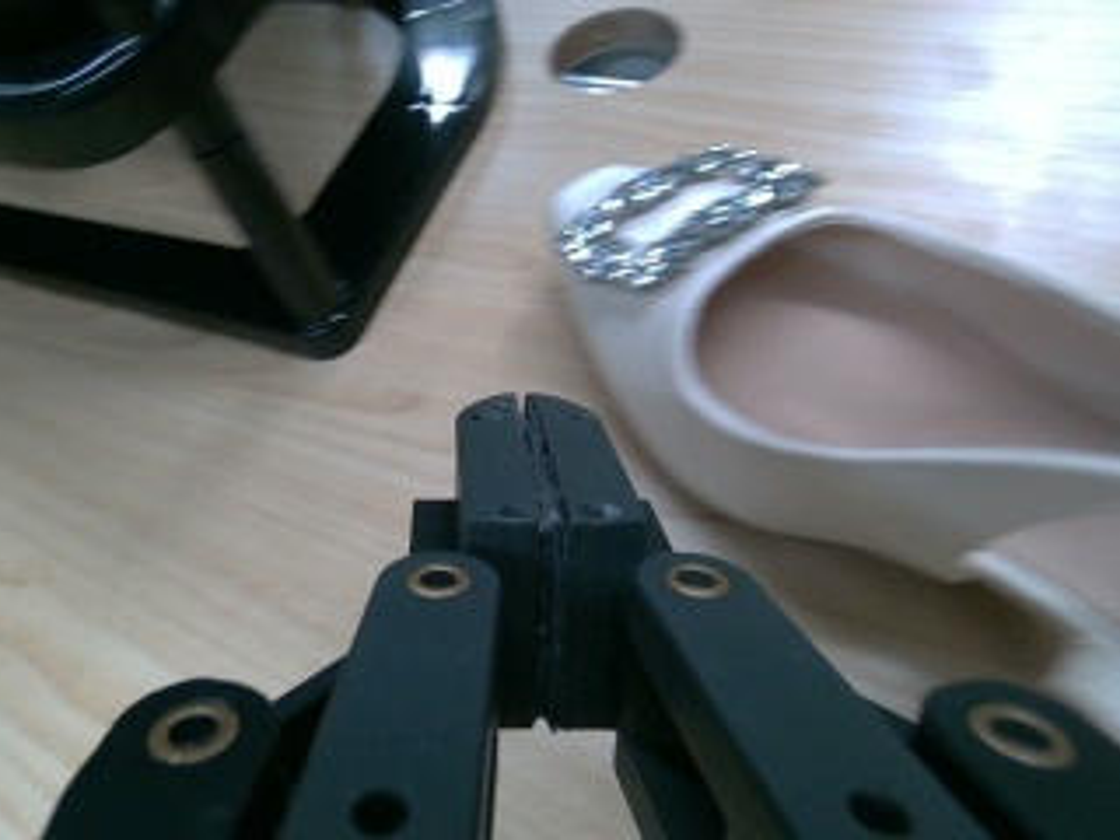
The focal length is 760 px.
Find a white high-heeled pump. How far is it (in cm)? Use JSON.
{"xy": [873, 386], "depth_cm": 17.6}
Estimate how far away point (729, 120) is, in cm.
25.1
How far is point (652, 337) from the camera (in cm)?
17.1
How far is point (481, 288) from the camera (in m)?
0.239
